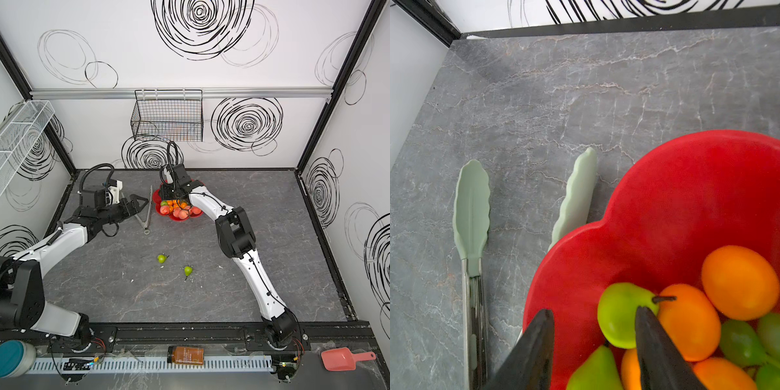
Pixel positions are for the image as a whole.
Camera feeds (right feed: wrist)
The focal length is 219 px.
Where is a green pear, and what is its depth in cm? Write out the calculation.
Position in the image: (617, 317)
Endpoints: (605, 336), (644, 289)
Size in the image = √((644 − 605)² + (336 − 289)²) = 61 px
True size ≈ 3.2 cm
Depth = focal length × true size / size in the image = 219 × 3.2 / 61 = 11.5 cm
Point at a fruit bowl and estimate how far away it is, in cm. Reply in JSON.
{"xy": [726, 188], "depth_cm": 10.9}
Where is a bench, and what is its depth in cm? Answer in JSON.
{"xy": [591, 85], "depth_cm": 21.6}
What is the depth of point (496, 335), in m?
0.192
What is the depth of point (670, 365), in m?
0.062
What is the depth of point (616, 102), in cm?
19.7
